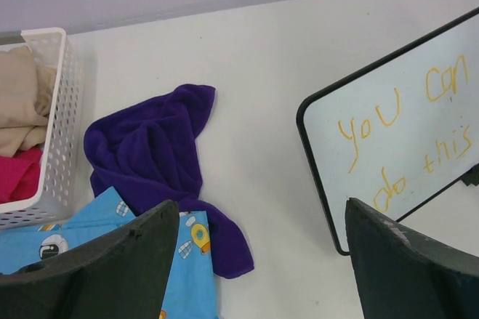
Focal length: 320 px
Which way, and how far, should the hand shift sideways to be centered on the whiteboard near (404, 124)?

Right 15.3 centimetres

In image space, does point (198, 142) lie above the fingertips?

Yes

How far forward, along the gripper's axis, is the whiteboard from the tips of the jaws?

Approximately 16.8 centimetres

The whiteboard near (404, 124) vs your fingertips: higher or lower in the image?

Higher

